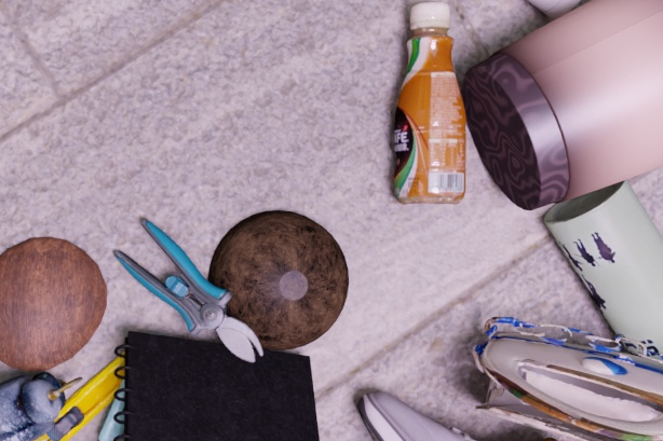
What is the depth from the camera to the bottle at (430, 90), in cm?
83.4
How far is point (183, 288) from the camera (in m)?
0.804
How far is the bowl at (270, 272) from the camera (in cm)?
82.9
